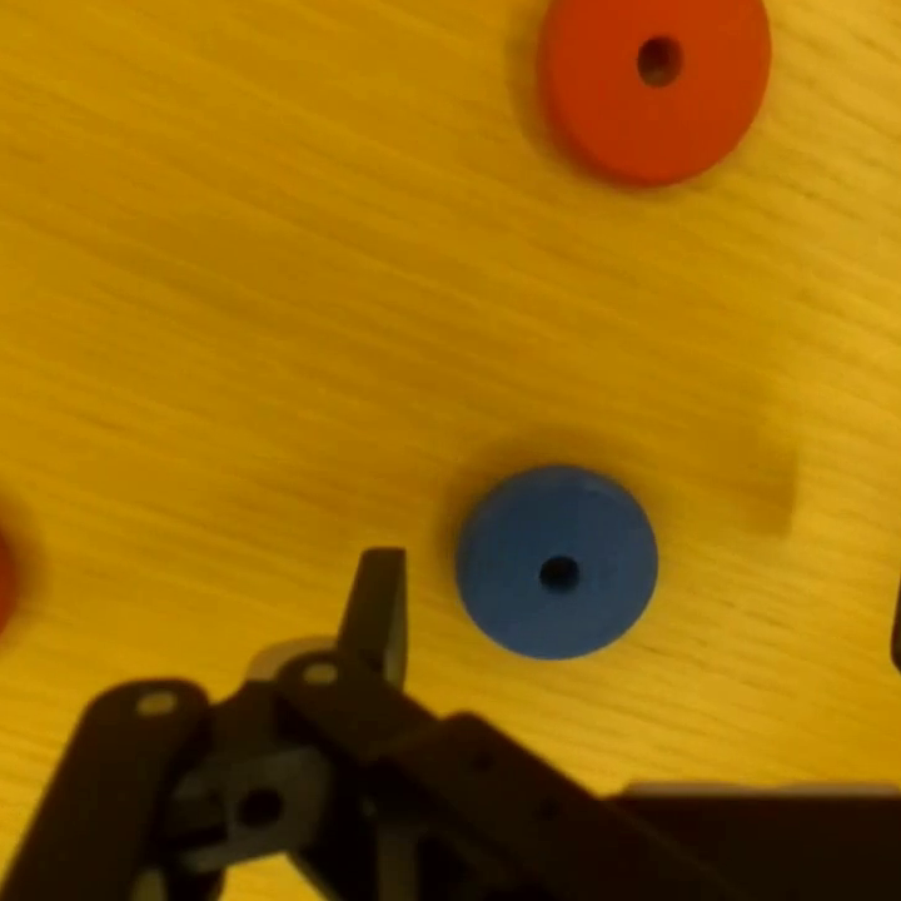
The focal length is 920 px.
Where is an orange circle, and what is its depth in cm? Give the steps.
Pixel: (647, 123)
Opposite edges: (542, 93), (763, 93)
Span in the image = 763 - 542 = 221 px
Actual span ≈ 3.5 cm
Distance from the camera = focal length * actual span / span in the image = 920 * 3.5 / 221 = 14.6 cm
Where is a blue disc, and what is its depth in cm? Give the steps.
Pixel: (558, 539)
Opposite edges: (456, 562), (656, 562)
Span in the image = 656 - 456 = 200 px
Actual span ≈ 3.8 cm
Distance from the camera = focal length * actual span / span in the image = 920 * 3.8 / 200 = 17.5 cm
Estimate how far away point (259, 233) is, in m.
0.15
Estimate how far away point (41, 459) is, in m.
0.16
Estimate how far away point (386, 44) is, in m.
0.14
